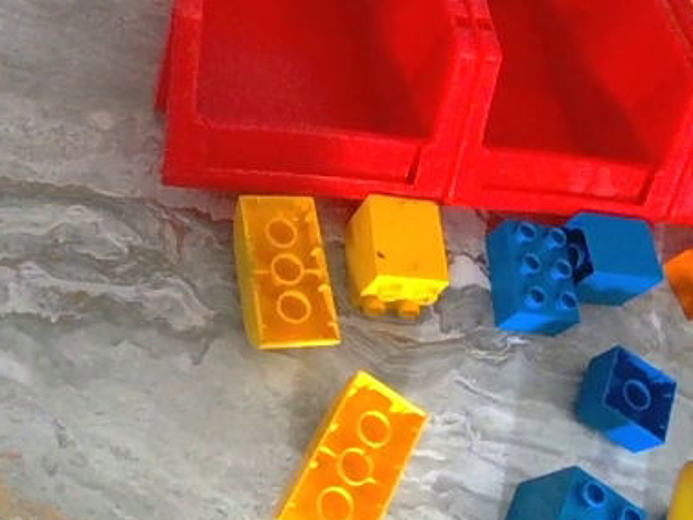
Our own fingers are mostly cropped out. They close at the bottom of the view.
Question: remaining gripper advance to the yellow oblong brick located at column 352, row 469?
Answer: The along-axis distance from the fingertips to the yellow oblong brick located at column 352, row 469 works out to 12.7 cm.

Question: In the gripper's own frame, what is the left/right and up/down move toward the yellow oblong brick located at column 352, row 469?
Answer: Aligning the claw with the yellow oblong brick located at column 352, row 469 in gripper coordinates takes 1.7 cm to the right and 11.4 cm down.

